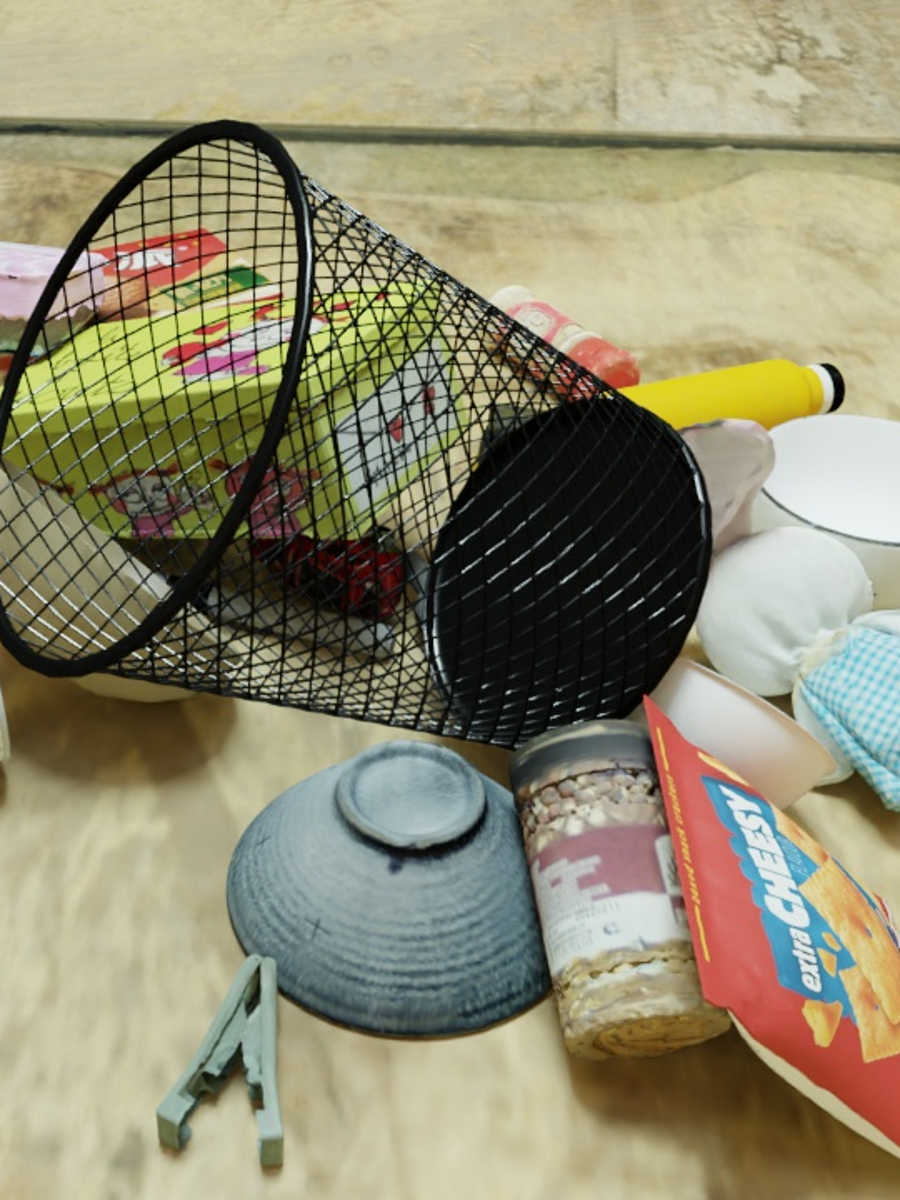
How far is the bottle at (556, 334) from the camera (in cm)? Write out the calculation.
Endpoints: (502, 288), (639, 382)
Actual size ≈ 9.8 cm
Size in the image = √((639 − 502)² + (382 − 288)²) = 166 px
Focal length ≈ 1530 px
Distance = focal length × actual size ÷ size in the image = 1530 × 9.8 ÷ 166 = 90.3 cm
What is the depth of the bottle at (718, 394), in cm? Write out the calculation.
Endpoints: (647, 409), (841, 374)
Actual size ≈ 10.9 cm
Size in the image = √((841 − 647)² + (409 − 374)²) = 197 px
Distance = focal length × actual size ÷ size in the image = 1530 × 10.9 ÷ 197 = 84.7 cm
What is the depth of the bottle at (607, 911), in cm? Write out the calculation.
Endpoints: (560, 728), (654, 1055)
Actual size ≈ 11.9 cm
Size in the image = √((654 − 560)² + (1055 − 728)²) = 340 px
Distance = focal length × actual size ÷ size in the image = 1530 × 11.9 ÷ 340 = 53.5 cm
